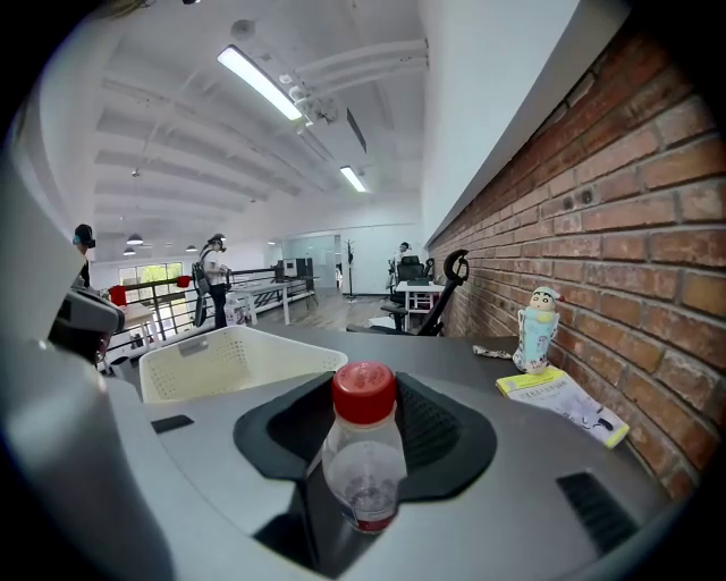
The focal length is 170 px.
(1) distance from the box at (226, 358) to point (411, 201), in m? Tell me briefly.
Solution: Roughly 5.26m.
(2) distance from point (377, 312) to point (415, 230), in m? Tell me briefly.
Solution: Roughly 2.68m.
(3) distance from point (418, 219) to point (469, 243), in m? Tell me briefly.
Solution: Roughly 3.84m.
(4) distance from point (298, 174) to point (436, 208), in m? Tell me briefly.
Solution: Roughly 3.76m.
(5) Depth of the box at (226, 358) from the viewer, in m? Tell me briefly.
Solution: Its depth is about 0.35m.
